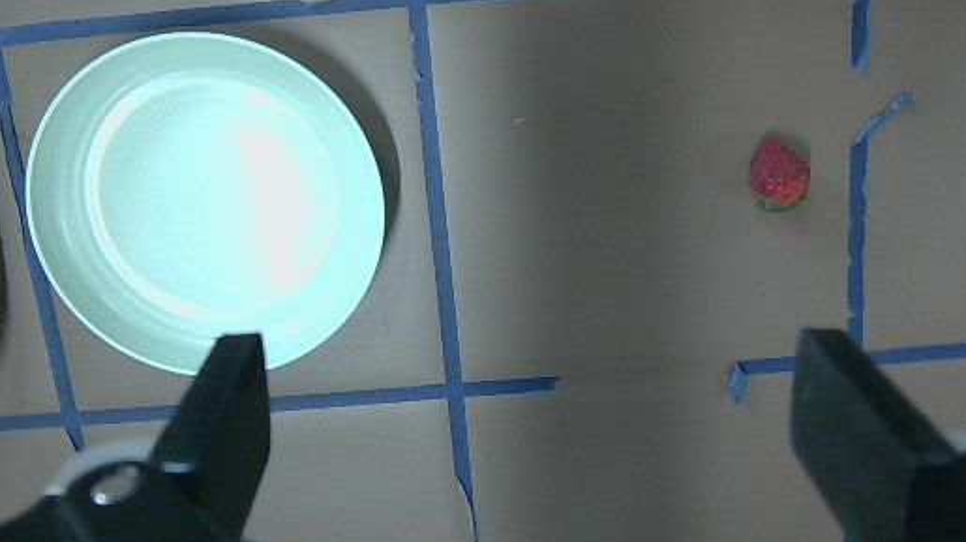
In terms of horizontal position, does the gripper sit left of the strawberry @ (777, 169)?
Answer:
Yes
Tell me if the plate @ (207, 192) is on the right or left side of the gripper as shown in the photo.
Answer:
Left
